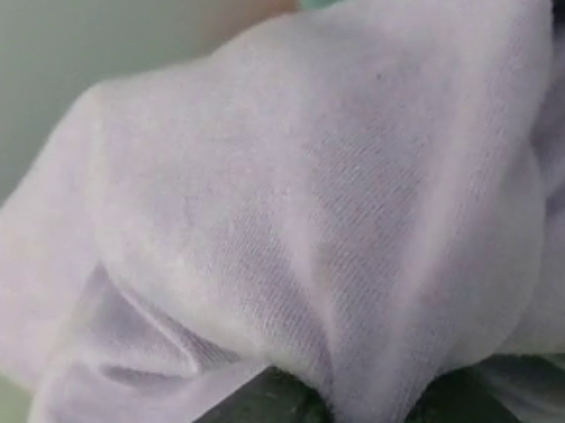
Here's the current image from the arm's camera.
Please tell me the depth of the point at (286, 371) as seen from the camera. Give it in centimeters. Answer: 10.4 cm.
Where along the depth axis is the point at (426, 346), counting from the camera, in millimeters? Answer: 94 mm.
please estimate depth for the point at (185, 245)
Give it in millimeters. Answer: 120 mm.
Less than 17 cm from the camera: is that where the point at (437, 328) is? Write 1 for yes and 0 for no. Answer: 1
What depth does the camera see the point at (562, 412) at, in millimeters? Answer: 126 mm.
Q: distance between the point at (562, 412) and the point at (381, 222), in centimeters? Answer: 5.4 cm.
